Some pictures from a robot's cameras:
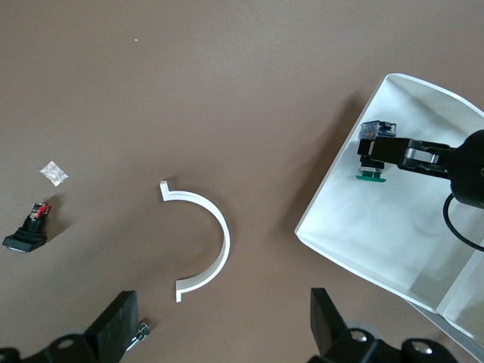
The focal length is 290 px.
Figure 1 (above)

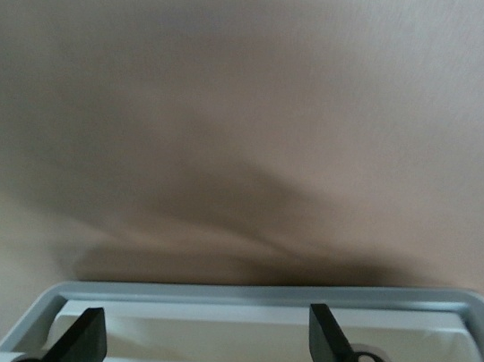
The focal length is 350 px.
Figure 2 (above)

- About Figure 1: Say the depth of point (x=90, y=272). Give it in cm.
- 44.4 cm
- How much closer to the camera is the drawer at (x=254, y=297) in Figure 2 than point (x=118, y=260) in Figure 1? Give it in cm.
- 24.0 cm
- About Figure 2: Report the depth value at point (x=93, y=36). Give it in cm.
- 15.8 cm
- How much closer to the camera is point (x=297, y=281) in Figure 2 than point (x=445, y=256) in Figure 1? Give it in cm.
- 23.4 cm
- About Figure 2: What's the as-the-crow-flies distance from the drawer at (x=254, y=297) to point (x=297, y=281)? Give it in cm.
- 2.8 cm
